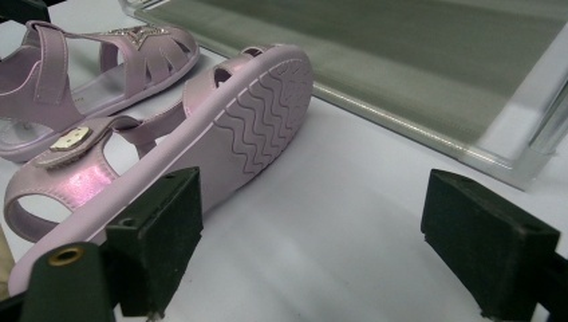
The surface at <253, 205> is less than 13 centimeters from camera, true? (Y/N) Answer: N
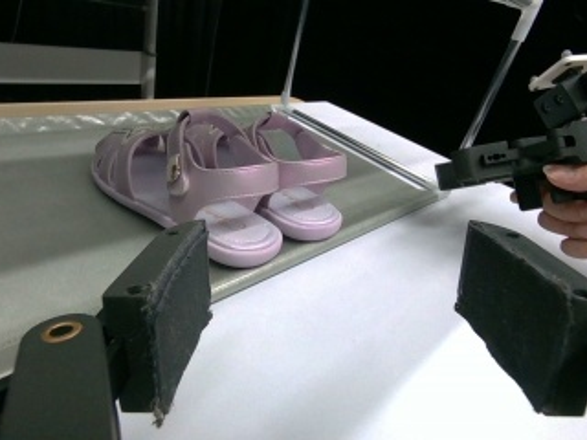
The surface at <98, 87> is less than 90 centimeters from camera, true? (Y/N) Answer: N
